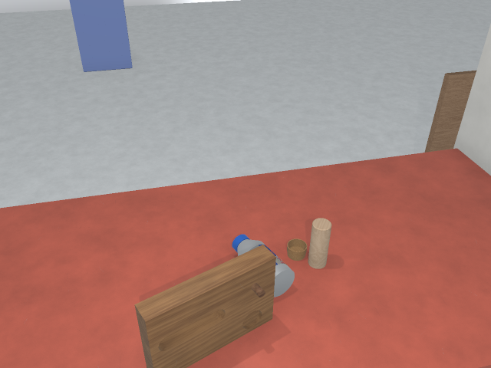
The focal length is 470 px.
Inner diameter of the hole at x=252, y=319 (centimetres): 3 centimeters
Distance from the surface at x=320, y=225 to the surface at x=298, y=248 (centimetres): 9 centimeters
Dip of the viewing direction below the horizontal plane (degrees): 35 degrees
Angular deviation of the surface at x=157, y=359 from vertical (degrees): 0 degrees
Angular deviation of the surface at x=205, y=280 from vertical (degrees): 90 degrees
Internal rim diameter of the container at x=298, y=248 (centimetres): 3 centimeters
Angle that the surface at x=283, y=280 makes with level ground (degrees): 90 degrees
